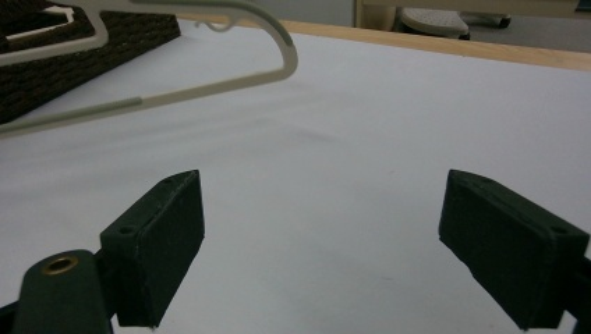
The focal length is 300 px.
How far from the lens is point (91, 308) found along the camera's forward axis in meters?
0.051

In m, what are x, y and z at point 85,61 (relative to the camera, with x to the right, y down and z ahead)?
(-0.282, -0.142, 0.405)

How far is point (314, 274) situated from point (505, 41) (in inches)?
77.11

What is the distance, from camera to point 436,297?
0.552 feet

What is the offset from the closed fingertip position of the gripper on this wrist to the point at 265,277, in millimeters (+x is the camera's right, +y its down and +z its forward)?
(-27, 62, 76)

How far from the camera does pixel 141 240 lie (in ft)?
0.212

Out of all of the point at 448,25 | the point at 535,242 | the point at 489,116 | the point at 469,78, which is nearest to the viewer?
the point at 535,242

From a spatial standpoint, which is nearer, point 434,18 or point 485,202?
point 485,202

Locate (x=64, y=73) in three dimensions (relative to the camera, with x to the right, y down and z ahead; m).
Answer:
(-0.297, -0.121, 0.388)

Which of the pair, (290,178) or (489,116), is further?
(489,116)

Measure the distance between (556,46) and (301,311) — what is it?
200.3 cm

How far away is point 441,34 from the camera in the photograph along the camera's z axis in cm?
163.1

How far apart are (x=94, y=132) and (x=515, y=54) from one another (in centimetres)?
50.7

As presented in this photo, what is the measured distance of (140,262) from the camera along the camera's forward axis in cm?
6.5

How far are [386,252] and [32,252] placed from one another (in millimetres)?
251

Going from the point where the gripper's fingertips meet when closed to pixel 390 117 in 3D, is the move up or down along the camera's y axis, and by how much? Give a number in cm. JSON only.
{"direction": "up", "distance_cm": 5.4}

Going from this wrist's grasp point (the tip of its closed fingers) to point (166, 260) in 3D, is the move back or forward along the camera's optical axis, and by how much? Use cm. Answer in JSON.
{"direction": "back", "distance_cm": 3.8}

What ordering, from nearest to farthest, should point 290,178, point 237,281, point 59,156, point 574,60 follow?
1. point 237,281
2. point 290,178
3. point 59,156
4. point 574,60

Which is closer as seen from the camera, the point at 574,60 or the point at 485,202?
the point at 485,202

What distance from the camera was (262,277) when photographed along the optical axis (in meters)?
0.188

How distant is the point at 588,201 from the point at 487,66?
0.628 feet

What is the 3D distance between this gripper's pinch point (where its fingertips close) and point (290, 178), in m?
0.134

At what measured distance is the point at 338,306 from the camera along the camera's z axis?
0.560ft

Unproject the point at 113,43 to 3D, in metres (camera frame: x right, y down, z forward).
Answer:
(-0.258, -0.175, 0.427)

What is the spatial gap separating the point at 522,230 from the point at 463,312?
11.6cm

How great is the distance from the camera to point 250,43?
0.455 meters

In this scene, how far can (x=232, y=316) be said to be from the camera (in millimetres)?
173
